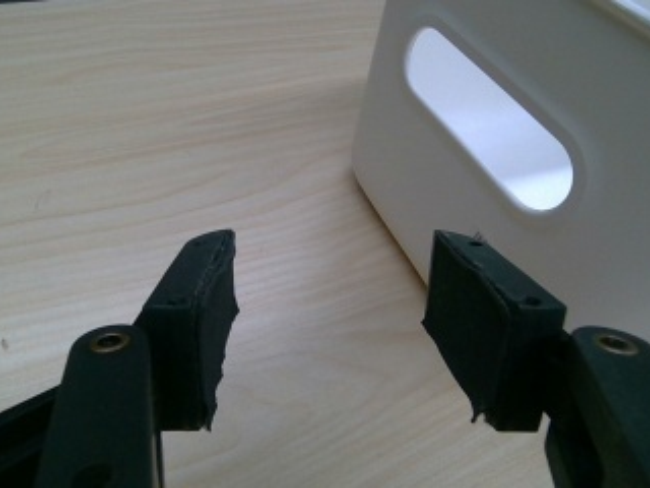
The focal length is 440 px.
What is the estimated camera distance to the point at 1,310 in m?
0.19

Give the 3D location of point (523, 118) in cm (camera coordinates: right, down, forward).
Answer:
(14.0, -8.9, 32.2)

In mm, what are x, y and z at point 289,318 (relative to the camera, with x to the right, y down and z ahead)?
(-17, 35, 208)

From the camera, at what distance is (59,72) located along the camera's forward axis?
28.6 cm

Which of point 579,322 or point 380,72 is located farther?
point 380,72

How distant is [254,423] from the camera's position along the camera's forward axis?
178mm

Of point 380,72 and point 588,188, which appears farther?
point 380,72

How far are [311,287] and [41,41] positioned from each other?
0.27 m

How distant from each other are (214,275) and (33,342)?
144 millimetres

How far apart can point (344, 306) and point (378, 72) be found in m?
0.11

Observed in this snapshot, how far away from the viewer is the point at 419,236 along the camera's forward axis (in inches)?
8.30

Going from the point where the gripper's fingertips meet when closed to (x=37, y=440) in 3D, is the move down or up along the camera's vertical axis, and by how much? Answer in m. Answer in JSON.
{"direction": "down", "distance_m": 0.022}

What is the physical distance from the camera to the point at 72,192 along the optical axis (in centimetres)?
22.9

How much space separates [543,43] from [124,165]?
0.21 metres

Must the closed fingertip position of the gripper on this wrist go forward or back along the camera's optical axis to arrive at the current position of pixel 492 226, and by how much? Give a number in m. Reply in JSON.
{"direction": "forward", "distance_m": 0.049}

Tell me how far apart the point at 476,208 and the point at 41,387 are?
0.609 ft

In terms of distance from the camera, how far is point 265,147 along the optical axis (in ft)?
0.90

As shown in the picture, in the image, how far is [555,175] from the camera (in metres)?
0.29

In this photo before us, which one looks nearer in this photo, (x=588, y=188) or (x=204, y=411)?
(x=204, y=411)

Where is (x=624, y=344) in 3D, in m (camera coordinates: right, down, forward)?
(0.046, 0.016, 0.071)

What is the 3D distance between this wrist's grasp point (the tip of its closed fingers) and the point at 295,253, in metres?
0.12

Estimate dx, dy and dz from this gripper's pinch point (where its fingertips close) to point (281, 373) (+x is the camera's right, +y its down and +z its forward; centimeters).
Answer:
(-2.1, 4.9, 7.8)

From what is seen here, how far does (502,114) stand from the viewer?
0.31m

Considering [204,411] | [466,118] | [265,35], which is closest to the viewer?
[204,411]

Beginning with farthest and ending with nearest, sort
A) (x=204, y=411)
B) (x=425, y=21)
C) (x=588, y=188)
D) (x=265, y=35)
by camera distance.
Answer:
(x=265, y=35) → (x=425, y=21) → (x=588, y=188) → (x=204, y=411)

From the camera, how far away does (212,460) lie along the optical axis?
0.548 feet

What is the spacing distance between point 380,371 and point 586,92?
0.13 m
